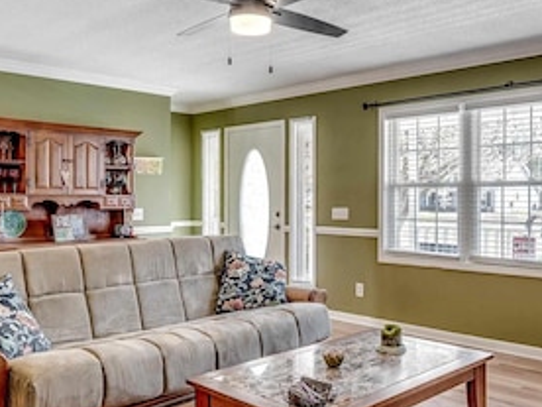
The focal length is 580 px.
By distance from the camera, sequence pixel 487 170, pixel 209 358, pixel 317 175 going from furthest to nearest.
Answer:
pixel 317 175, pixel 487 170, pixel 209 358

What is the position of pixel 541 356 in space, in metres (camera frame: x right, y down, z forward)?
(2.06, 1.16, 4.37)

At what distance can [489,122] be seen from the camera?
4701 mm

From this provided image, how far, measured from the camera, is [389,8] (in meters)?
3.66

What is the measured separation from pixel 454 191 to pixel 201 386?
3260mm

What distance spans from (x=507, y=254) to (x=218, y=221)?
12.5ft

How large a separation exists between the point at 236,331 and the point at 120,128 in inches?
135

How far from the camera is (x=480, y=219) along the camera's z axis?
4.76m

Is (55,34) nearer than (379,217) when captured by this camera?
Yes

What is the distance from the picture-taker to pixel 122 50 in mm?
4825

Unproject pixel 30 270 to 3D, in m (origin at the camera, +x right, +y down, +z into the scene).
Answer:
(-1.33, 0.37, 3.29)

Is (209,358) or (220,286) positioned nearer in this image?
(209,358)

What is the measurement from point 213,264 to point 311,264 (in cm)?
230

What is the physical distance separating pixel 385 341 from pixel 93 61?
150 inches

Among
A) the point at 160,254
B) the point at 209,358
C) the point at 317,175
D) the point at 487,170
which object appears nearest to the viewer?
the point at 209,358

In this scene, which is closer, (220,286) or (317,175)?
(220,286)

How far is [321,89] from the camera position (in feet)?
19.6

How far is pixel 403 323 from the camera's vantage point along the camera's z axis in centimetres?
531

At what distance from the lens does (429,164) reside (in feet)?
16.8

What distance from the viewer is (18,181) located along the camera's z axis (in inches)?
203

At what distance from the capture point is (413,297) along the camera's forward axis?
5.21 m

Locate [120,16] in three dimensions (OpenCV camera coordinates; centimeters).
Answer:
(-101, -126, 393)

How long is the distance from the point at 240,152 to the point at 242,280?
3250 millimetres
